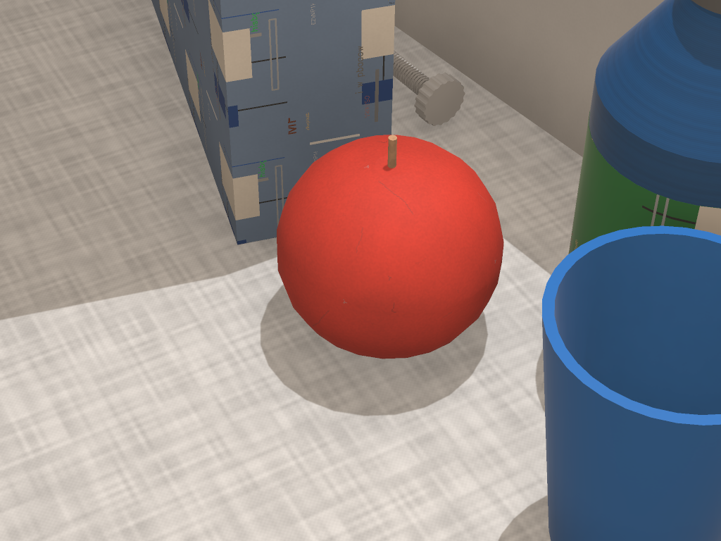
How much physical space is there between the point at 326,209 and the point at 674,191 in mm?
100

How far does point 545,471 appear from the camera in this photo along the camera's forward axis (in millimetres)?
410

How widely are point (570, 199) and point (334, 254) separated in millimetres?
128

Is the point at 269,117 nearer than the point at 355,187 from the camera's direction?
No

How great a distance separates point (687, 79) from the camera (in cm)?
35.3

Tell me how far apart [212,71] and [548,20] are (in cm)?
12.4

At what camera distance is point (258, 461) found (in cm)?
41.2

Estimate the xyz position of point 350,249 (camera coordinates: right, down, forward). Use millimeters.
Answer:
(-3, -6, 401)

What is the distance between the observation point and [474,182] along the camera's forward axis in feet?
1.38

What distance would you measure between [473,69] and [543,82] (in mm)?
40

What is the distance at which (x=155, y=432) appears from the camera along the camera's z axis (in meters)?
0.42

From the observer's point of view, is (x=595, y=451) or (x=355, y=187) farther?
(x=355, y=187)

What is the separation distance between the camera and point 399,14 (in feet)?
1.87

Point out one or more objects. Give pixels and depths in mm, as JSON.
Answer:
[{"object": "bolt", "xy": [430, 92], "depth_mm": 516}]

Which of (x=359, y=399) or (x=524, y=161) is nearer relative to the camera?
(x=359, y=399)

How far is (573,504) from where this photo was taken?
1.182 feet

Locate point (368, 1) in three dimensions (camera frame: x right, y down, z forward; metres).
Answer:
(0.002, -0.081, 0.428)

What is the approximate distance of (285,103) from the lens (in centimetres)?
44.5
